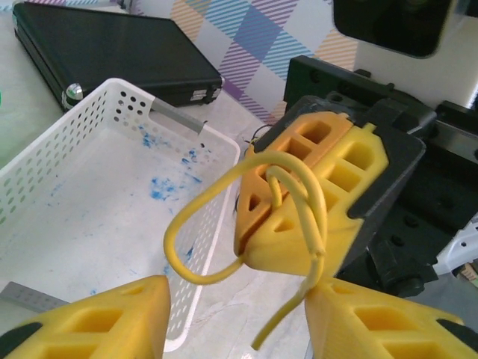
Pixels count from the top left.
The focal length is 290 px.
1. Relative to where the white basket at pixel column 92, row 194 is in the frame, is the grey strip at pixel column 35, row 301 up or down?
down
2. Does the white basket at pixel column 92, row 194 have to move left or right to be centred horizontally in the picture?
right
3. Which horizontal direction should the grey strip be moved so that it is in the centre of the image, not off to one side?
right
4. To end up at the white basket at pixel column 92, row 194, does the grey strip have to move farther from the camera or closer to it?
farther
